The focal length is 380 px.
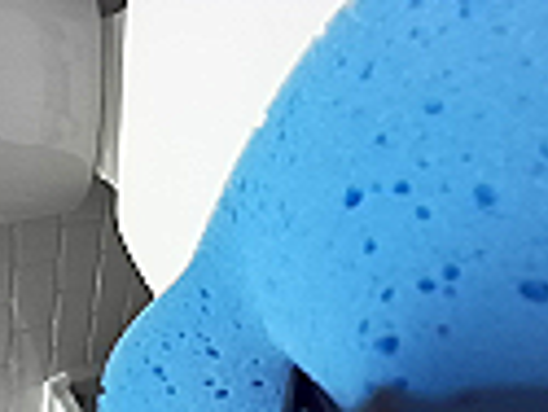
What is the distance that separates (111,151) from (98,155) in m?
0.03

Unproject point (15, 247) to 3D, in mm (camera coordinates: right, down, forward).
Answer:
(-470, 76, 681)

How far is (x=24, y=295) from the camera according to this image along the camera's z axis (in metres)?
0.73

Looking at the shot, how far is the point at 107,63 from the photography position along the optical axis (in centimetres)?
48.0

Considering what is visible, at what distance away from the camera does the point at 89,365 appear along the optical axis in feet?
3.02

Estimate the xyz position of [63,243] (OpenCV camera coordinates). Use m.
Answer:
(-0.413, 0.073, 0.739)

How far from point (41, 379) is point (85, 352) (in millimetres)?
100

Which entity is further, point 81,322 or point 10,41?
point 81,322

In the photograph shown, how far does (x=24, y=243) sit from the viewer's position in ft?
2.26

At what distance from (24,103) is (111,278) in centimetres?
50.4

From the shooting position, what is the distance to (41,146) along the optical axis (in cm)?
47.2

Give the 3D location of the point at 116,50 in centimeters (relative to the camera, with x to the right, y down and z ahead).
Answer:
(-19.6, -19.3, 47.0)

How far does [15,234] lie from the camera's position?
0.67 m

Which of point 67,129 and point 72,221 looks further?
point 72,221

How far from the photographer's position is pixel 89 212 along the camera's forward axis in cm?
75.1

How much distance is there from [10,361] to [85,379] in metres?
0.18

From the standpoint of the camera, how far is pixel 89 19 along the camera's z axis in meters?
0.46

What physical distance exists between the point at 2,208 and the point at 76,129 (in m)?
0.14

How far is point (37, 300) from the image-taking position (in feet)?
2.47

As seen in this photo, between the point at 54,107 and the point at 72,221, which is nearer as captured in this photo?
the point at 54,107

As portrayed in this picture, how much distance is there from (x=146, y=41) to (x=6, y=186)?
0.888 ft
